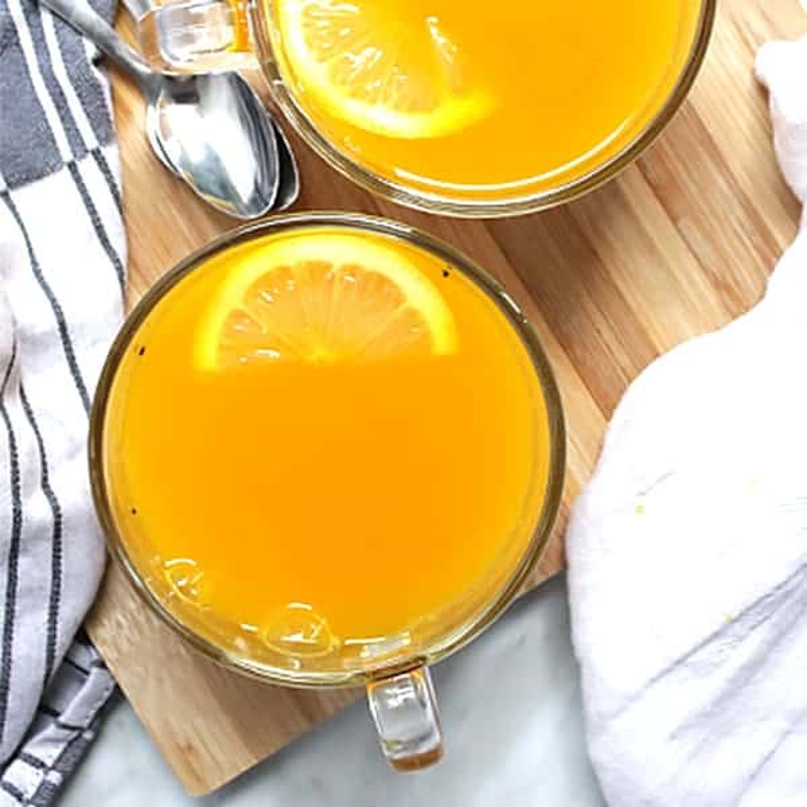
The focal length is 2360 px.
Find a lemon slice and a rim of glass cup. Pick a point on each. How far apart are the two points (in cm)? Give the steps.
Lemon slice: at (324, 305), depth ≈ 50.3 cm
Rim of glass cup: at (548, 498), depth ≈ 51.4 cm
Offset in the image plane ≈ 6.4 cm
Depth offset = 51.4 − 50.3 = 1.1 cm
Distance = √(offset in the image plane² + depth offset²) = √(6.4² + 1.1²) = 6.5 cm
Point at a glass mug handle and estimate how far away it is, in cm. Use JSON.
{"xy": [406, 718], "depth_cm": 51.3}
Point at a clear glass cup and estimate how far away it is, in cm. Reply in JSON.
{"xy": [392, 657], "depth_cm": 51.5}
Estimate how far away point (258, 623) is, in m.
0.510
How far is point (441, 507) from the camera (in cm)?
50.4
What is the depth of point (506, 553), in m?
0.515
